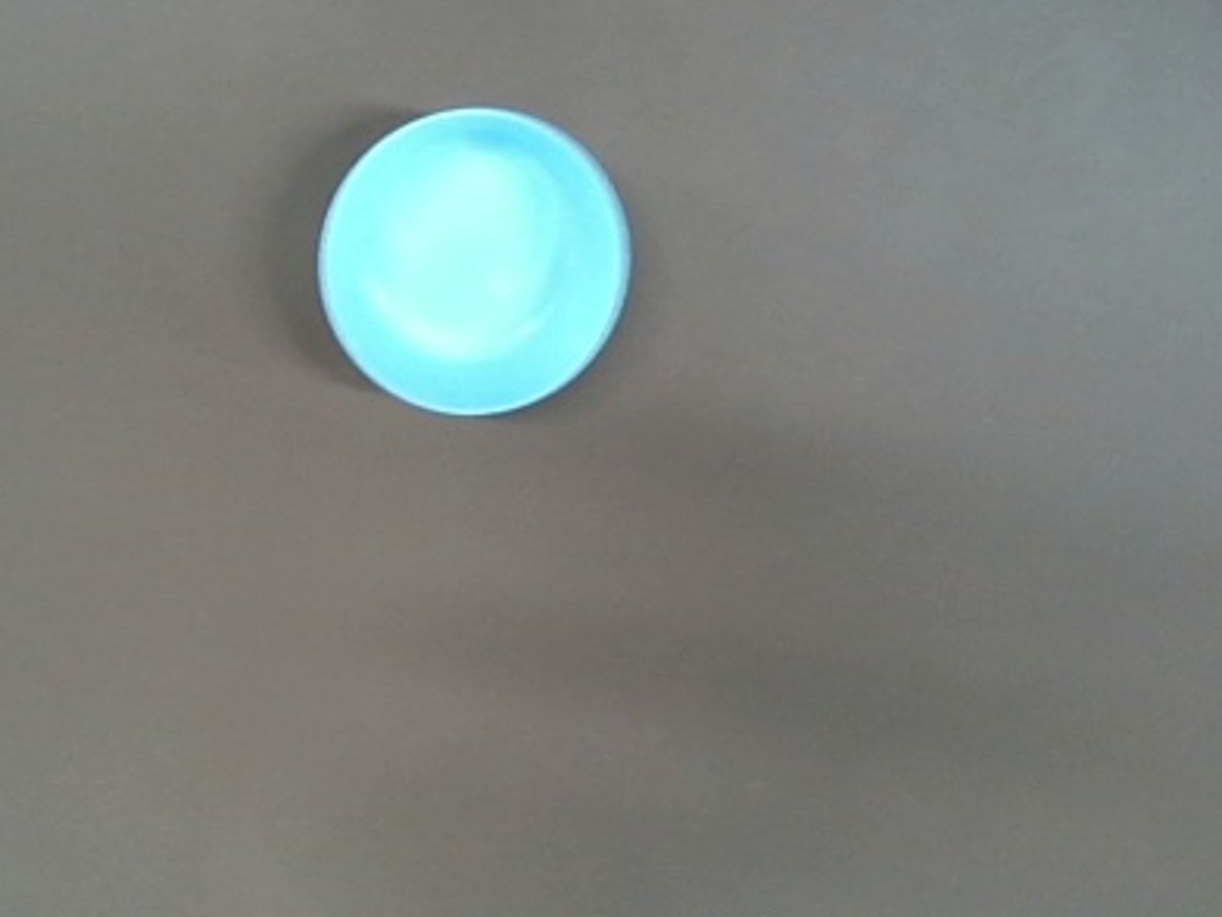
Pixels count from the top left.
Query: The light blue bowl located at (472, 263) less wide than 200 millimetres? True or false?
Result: True.
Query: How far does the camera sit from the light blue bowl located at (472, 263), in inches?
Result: 20.2 inches.
